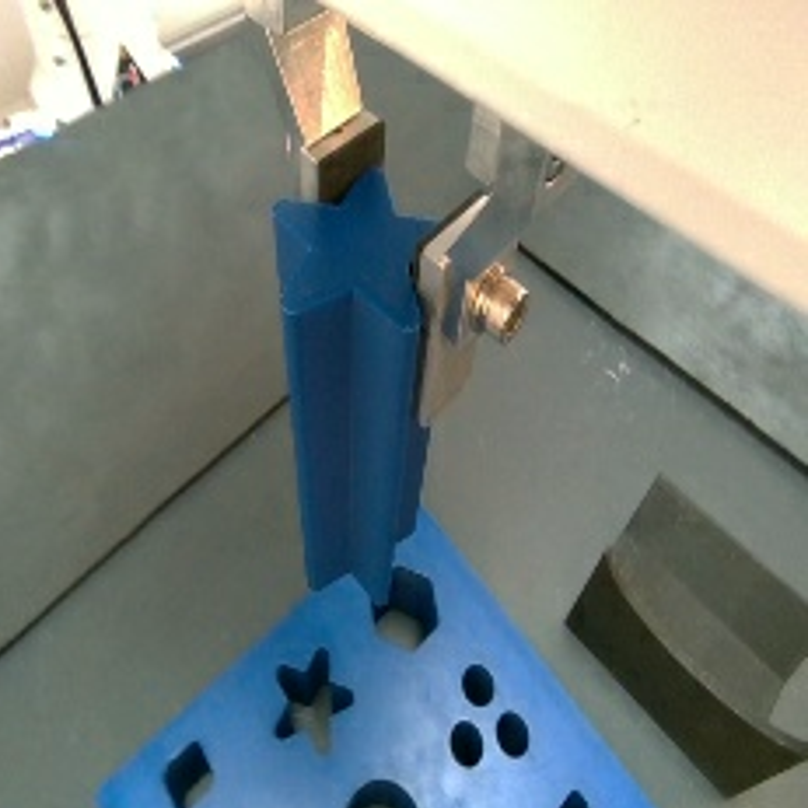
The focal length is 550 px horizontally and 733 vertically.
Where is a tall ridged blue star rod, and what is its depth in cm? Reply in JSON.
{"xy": [341, 407], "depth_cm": 13.9}
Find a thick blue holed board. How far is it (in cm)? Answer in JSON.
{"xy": [229, 799], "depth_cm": 28.5}
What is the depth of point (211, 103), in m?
0.420
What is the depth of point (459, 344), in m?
0.122
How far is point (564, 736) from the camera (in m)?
0.300
